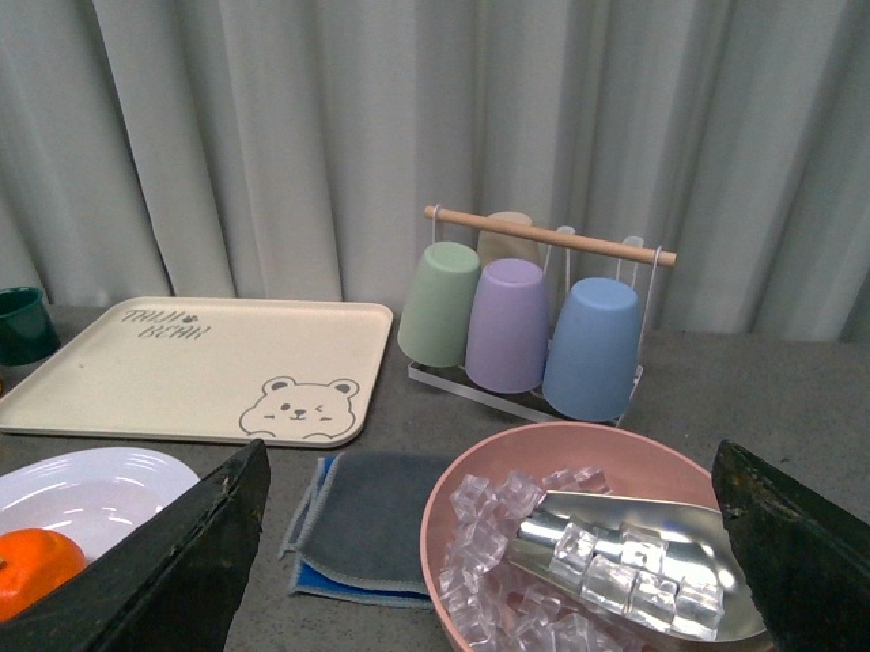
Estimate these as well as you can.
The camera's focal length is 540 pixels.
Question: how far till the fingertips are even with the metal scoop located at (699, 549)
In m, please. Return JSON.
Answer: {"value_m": 0.123}

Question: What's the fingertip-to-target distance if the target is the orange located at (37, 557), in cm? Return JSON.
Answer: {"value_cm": 37.2}

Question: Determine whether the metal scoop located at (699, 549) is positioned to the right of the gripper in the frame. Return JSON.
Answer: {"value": true}

